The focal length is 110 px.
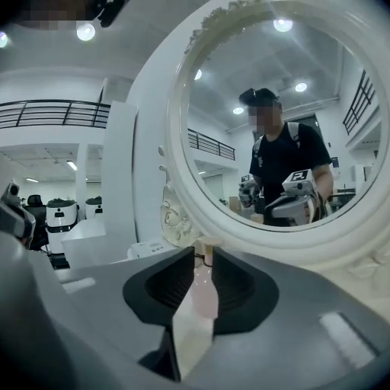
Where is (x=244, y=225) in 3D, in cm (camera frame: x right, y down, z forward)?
(8.6, 5.4, 18.5)

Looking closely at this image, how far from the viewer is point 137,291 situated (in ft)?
0.15

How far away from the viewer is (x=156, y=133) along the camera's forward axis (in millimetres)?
489

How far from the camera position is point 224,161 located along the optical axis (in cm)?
460.5

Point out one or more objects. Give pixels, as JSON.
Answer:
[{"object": "bottle", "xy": [203, 292]}]

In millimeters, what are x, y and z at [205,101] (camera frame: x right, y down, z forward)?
(310, -3099, 3171)

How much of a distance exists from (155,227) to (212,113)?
14.911 ft

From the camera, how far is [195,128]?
3.67 meters

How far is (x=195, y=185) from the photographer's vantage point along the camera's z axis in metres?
0.27

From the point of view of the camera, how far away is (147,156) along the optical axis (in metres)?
0.60

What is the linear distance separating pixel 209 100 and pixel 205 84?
1.971 ft

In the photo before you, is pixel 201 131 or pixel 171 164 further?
pixel 201 131

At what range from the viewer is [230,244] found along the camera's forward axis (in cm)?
17.5

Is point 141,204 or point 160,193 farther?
point 141,204

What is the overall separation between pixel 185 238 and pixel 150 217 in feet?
1.29

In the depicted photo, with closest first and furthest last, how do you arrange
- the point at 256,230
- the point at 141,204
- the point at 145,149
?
the point at 256,230
the point at 145,149
the point at 141,204

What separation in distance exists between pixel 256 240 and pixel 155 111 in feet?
2.28

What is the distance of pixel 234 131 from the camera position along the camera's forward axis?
4502mm
